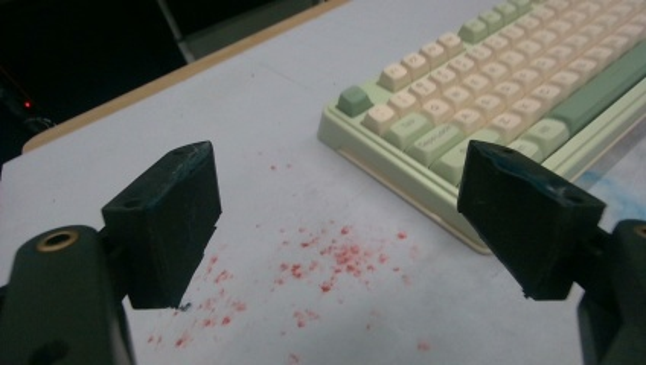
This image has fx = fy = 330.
The z-distance from the camera to the green corner key at (354, 99) is 21.2 centimetres.
The distance from the camera to the spot at (340, 196) is 20.7 centimetres.
Seen from the camera, the spot at (346, 190) lies at a depth of 20.9 centimetres.
The scene depth at the spot at (543, 142) is 16.6 centimetres.
Of the spot at (157, 84) and the spot at (352, 338), the one farther from the camera is the spot at (157, 84).
Between the spot at (34, 79) and the spot at (453, 41), the one that comes first in depth is the spot at (453, 41).
